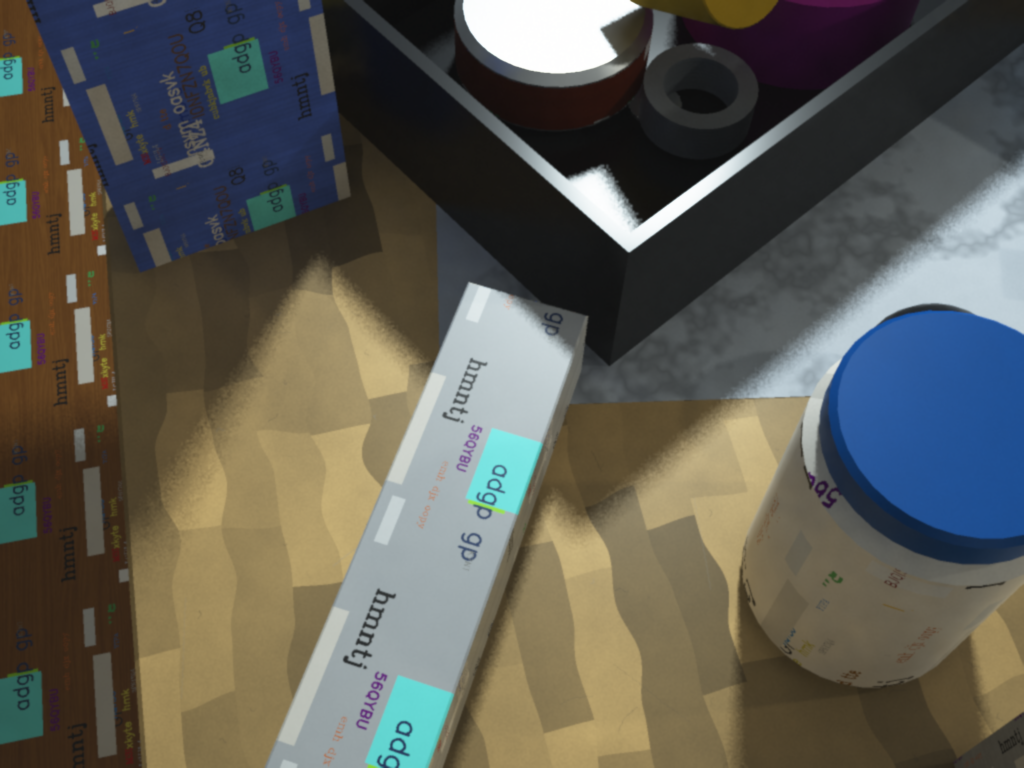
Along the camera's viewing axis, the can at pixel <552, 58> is 19.9 inches out.
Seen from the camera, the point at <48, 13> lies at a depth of 15.0 inches.
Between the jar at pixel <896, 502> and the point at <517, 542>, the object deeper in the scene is the point at <517, 542>.
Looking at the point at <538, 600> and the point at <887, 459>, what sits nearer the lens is the point at <887, 459>.
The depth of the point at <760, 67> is 21.4 inches.
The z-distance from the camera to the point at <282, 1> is 16.5 inches.
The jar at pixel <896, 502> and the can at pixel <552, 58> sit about 10.3 inches from each other.
